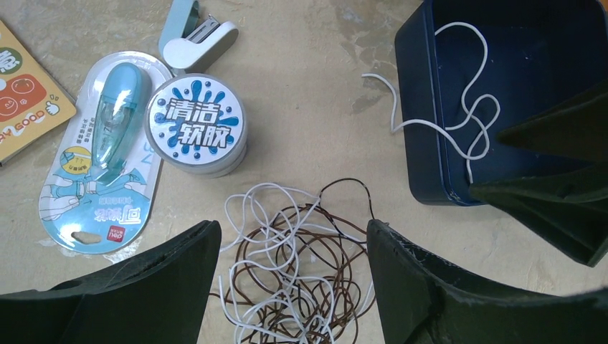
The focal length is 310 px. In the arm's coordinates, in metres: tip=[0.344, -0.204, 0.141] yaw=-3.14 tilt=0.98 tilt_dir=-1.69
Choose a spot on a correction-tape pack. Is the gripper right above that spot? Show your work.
Correction-tape pack: at (100, 184)
Going straight down, the gripper lands at: (273, 222)
Error right in the picture: about -0.140 m
Error up in the picture: about 0.029 m
Picture right, in the arm's axes = (cos(yaw), sin(yaw)) = (cos(-3.14), sin(-3.14)) = (-1.000, -0.002)
Picture up, in the arm's axes = (-sin(yaw), cos(yaw)) = (0.002, -1.000)
Move = error right * picture right + error up * picture up = -0.140 * (-1.000, -0.002) + 0.029 * (0.002, -1.000) = (0.140, -0.029) m
Target = tip + move = (0.344, -0.204) + (0.140, -0.029) = (0.484, -0.233) m
Length of the move = sqrt(0.140^2 + (-0.029)^2) = 0.143 m
Lined up (within 0.02 m)? 0.143 >= 0.02, so no
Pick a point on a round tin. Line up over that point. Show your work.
Round tin: at (195, 111)
Going straight down, the gripper lands at: (273, 222)
Error right in the picture: about -0.057 m
Error up in the picture: about 0.072 m
Picture right, in the arm's axes = (cos(yaw), sin(yaw)) = (cos(-3.14), sin(-3.14)) = (-1.000, -0.002)
Picture up, in the arm's axes = (-sin(yaw), cos(yaw)) = (0.002, -1.000)
Move = error right * picture right + error up * picture up = -0.057 * (-1.000, -0.002) + 0.072 * (0.002, -1.000) = (0.057, -0.072) m
Target = tip + move = (0.344, -0.204) + (0.057, -0.072) = (0.401, -0.276) m
Length of the move = sqrt(0.057^2 + (-0.072)^2) = 0.092 m
Lined up before the move (within 0.02 m)? 0.092 >= 0.02, so no
